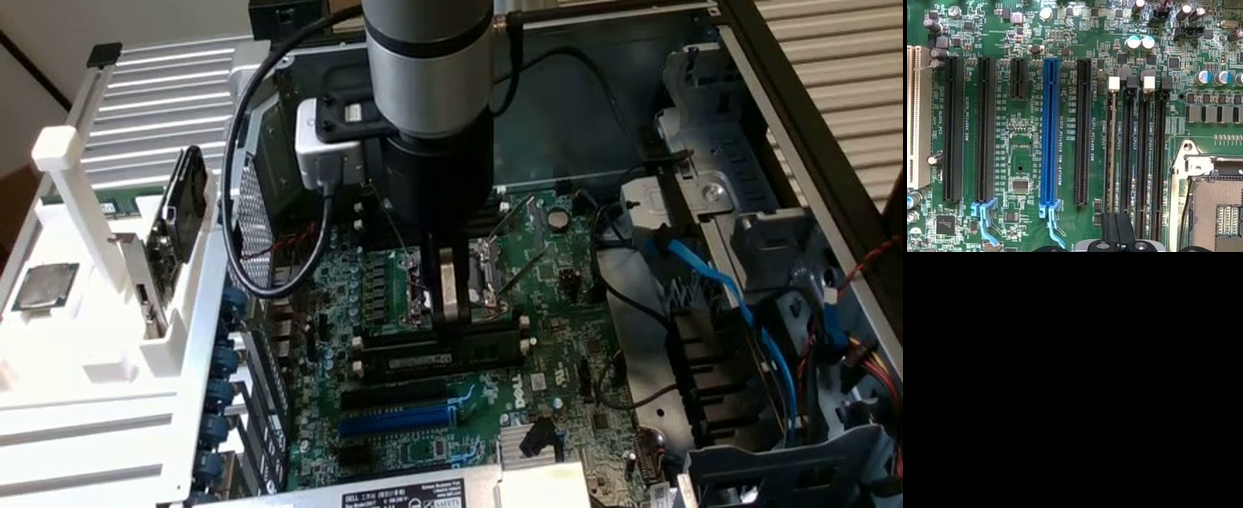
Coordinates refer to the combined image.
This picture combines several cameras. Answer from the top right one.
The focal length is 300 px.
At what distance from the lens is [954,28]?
0.194m

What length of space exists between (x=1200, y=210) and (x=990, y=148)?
0.141 m

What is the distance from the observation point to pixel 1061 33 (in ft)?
0.626

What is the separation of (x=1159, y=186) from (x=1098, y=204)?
1.62 inches

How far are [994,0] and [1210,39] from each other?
143 mm

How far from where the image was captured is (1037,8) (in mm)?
191

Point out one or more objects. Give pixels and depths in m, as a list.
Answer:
- empty processor socket (1229, 216): 0.191 m

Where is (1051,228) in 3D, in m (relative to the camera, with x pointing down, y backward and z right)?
(0.061, -0.182, -0.014)

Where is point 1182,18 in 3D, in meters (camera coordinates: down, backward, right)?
(-0.068, -0.182, 0.069)

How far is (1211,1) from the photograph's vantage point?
0.184 metres

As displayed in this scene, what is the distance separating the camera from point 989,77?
18.6 cm

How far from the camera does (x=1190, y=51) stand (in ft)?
0.614

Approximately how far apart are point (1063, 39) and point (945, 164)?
0.357 feet

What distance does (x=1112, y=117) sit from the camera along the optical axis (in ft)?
0.605

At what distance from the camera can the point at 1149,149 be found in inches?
7.52
